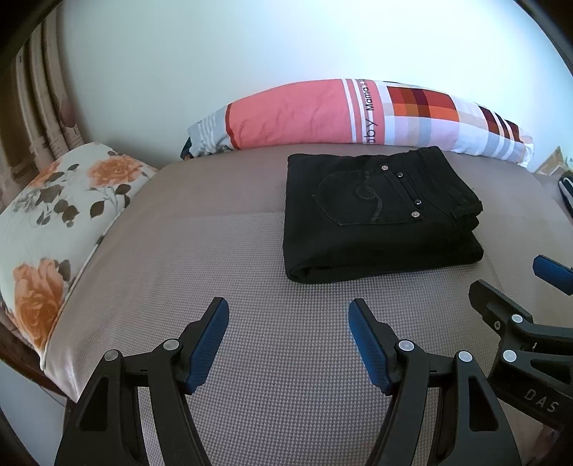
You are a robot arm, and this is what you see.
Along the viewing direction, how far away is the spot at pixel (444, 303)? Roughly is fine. ~18cm
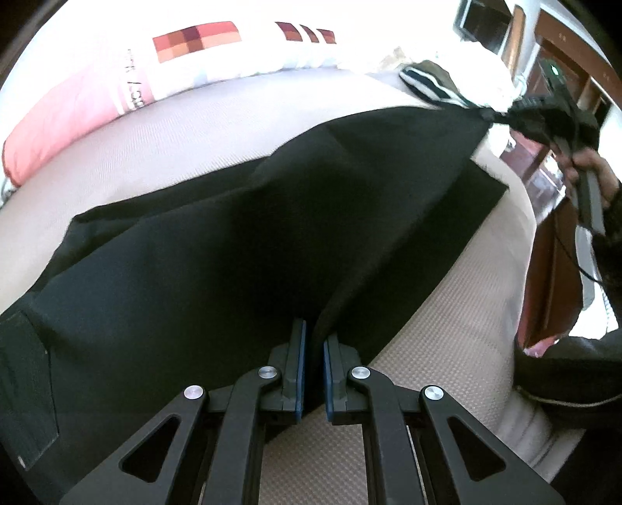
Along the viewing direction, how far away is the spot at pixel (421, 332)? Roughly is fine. ~16cm
